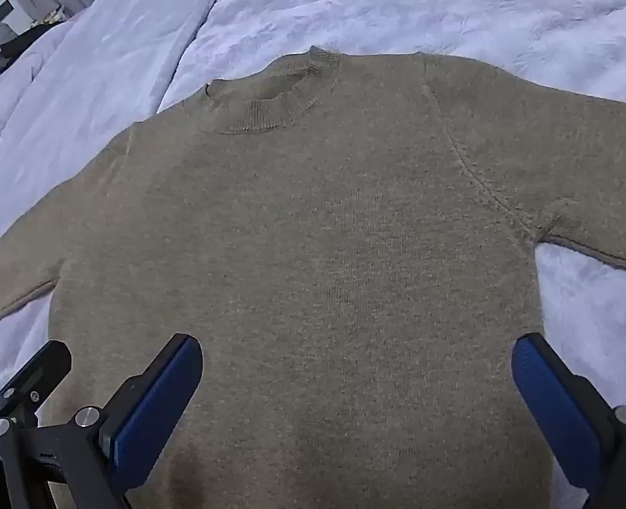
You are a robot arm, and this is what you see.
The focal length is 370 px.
In this image, the depth of the surface at (353, 194) is roughly 250 millimetres.
Of the surface at (244, 284) and the surface at (137, 84), the one farther from the camera is the surface at (137, 84).
The surface at (126, 415) sits 70 millimetres from the camera.
Measured from the camera, the surface at (367, 15) is 324 millimetres away.
Comparing the surface at (559, 136) with the surface at (399, 115), the nearer to the camera is the surface at (559, 136).
